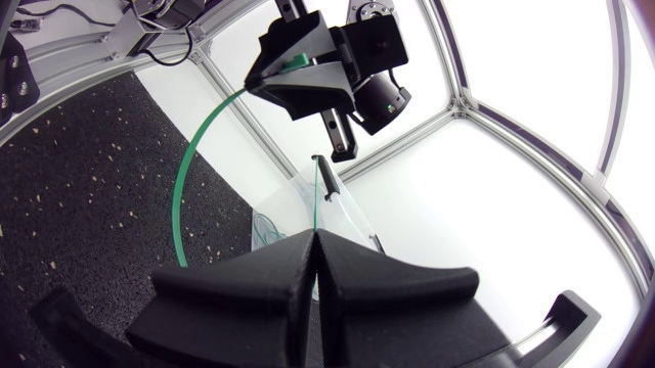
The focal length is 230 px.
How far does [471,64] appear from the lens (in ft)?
2.131

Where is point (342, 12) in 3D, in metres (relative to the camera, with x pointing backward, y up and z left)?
(-0.608, 0.505, -0.077)

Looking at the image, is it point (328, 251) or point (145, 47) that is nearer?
point (328, 251)

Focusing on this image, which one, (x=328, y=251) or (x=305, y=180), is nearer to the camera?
(x=328, y=251)

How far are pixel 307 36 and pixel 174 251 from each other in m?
0.254

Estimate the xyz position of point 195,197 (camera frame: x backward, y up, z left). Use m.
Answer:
(-0.312, -0.038, 0.181)

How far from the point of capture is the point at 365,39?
0.528ft

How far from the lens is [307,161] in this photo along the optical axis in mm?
890

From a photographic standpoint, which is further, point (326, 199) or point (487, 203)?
point (487, 203)

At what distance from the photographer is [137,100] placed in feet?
0.872

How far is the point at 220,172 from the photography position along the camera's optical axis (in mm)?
442

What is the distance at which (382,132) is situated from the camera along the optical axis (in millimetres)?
877

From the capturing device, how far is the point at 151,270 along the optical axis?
17.6 centimetres

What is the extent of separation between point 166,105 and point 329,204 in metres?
0.345

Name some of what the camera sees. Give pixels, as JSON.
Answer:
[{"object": "cable tie", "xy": [182, 174]}]

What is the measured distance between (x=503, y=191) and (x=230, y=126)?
0.824 m

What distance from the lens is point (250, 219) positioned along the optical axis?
42.8 cm

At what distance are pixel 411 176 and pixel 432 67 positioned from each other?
0.425m
